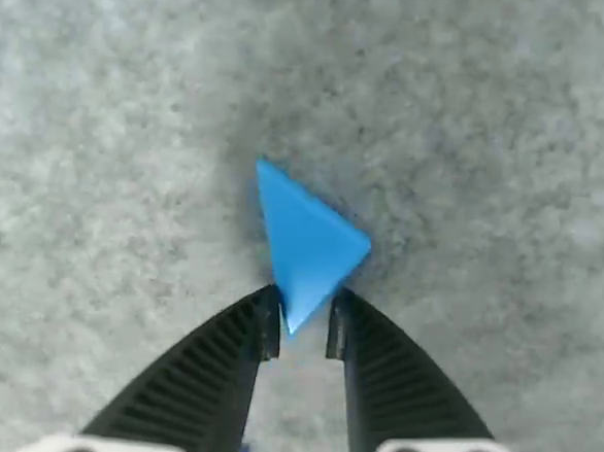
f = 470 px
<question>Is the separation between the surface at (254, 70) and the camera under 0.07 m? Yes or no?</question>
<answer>No.</answer>
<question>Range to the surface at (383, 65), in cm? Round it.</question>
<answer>10</answer>
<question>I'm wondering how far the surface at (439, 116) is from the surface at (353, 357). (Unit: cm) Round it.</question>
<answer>6</answer>
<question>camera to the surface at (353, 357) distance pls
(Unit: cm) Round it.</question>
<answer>10</answer>
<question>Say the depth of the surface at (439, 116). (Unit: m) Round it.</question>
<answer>0.11</answer>
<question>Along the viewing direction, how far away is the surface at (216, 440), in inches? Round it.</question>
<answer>3</answer>
